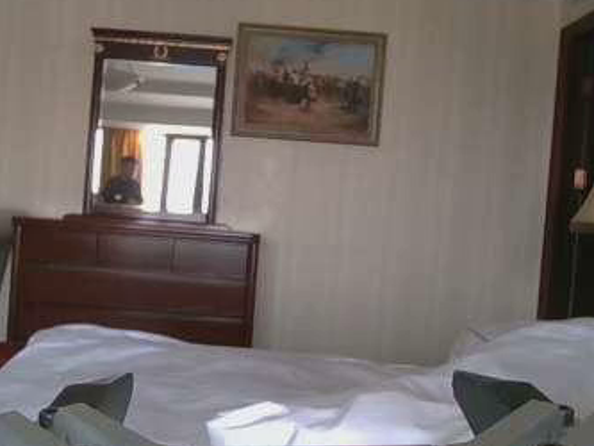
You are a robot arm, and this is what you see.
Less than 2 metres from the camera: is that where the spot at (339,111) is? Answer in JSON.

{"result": false}

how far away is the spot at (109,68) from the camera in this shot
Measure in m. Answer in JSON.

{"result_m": 3.61}

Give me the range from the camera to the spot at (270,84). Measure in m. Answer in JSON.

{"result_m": 3.71}

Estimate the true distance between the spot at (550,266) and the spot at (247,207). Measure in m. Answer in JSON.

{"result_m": 1.61}

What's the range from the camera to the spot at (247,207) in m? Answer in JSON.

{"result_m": 3.72}

